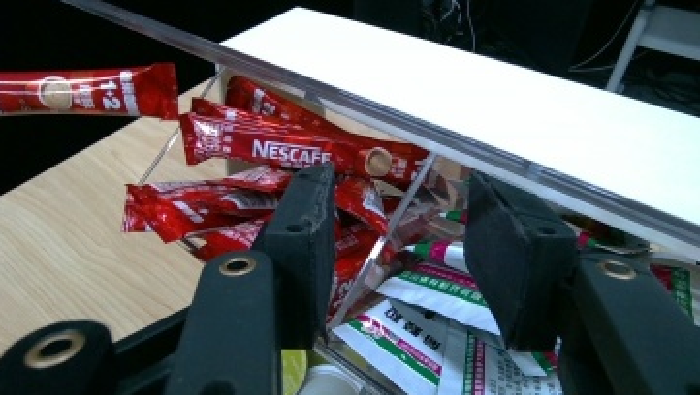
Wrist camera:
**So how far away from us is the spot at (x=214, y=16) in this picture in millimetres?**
Around 1133 mm.

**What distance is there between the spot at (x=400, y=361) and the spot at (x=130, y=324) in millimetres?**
Roughly 335 mm.

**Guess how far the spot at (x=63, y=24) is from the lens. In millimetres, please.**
878 mm from the camera.

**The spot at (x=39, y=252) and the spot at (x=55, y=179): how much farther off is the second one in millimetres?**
Looks like 82 mm.

